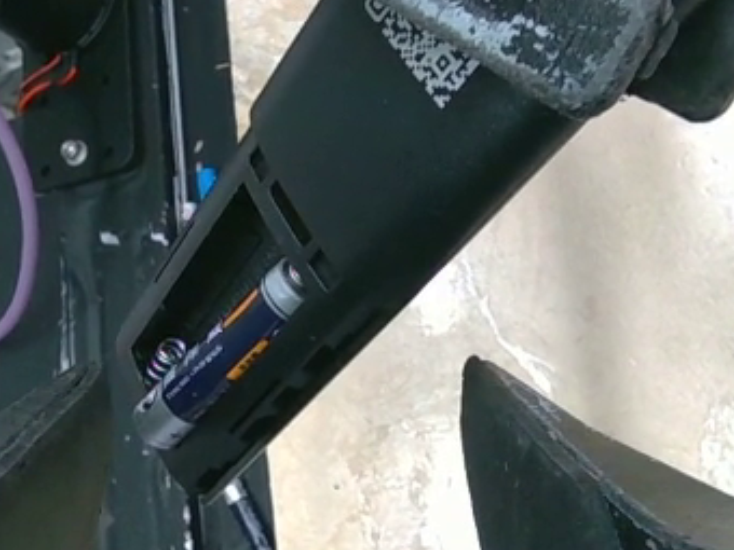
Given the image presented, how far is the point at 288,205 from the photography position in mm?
122

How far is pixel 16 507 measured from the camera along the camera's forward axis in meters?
0.095

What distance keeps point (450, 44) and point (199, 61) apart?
0.354 meters

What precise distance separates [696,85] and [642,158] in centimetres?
25.5

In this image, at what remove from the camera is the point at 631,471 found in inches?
3.80

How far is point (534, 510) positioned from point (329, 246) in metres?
0.042

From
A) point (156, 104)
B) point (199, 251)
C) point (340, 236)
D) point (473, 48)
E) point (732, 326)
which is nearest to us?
point (473, 48)

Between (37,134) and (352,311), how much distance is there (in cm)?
36.8

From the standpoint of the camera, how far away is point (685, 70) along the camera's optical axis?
0.096 m

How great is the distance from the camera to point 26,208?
37.6 centimetres

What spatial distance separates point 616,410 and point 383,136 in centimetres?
24.6

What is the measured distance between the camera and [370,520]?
13.73 inches

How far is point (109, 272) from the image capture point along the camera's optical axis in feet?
1.352

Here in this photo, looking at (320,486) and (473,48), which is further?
(320,486)

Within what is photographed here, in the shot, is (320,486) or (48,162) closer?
(320,486)

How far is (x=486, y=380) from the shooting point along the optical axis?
0.438 ft

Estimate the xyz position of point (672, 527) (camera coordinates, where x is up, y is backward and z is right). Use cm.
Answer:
(-2.3, -7.9, 2.7)

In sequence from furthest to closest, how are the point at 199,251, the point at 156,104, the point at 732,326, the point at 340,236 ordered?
the point at 156,104 > the point at 732,326 > the point at 199,251 > the point at 340,236

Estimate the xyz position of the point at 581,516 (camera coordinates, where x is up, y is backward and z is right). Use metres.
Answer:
(-0.025, -0.089, 0.022)

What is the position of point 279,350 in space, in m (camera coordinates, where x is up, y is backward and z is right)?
(-0.011, -0.126, -0.013)

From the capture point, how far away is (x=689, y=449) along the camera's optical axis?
1.031 ft

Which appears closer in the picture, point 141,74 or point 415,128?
point 415,128

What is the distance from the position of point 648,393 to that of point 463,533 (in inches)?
3.48
